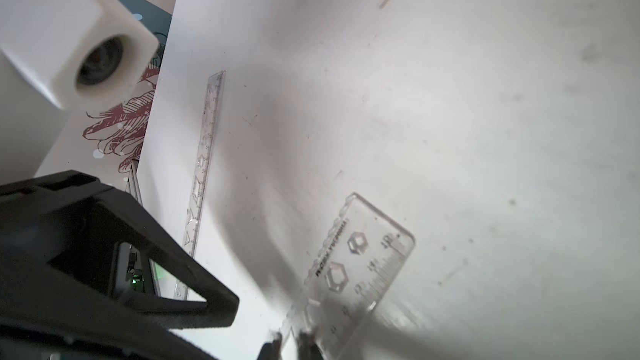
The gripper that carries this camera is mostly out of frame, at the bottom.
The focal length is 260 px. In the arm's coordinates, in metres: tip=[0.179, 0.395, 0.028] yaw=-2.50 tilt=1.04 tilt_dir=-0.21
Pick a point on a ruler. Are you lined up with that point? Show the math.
Ruler: pixel (217, 79)
Where the gripper would land if lowered vertically: (325, 345)
Error right in the image ≈ -0.109 m
Error up in the image ≈ 0.184 m
Image right, in the arm's axes = (cos(yaw), sin(yaw)) = (cos(-2.50), sin(-2.50)) = (-0.801, -0.598)
Image up, in the arm's axes = (-sin(yaw), cos(yaw)) = (0.598, -0.801)
Move = error right · image right + error up · image up = -0.109 · (-0.801, -0.598) + 0.184 · (0.598, -0.801) = (0.197, -0.082) m
New position = tip + move = (0.179, 0.395) + (0.197, -0.082) = (0.376, 0.313) m
Distance to move = √(0.197² + (-0.082)²) = 0.213 m
Lined up (within 0.02 m)? 0.213 ≥ 0.02, so no
